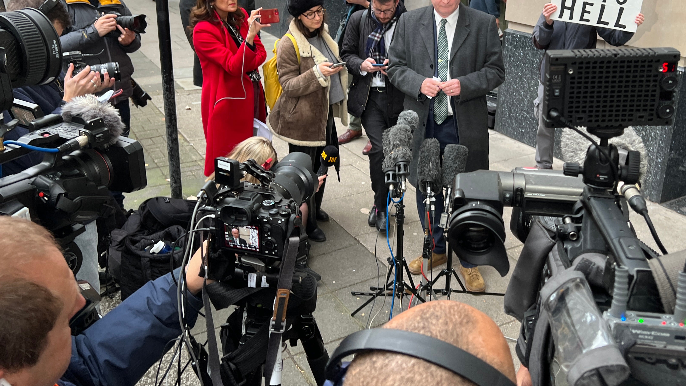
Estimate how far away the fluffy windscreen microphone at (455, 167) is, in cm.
351.6
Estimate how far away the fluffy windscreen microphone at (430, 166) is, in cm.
335.9
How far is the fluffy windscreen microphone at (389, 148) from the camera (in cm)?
316.0
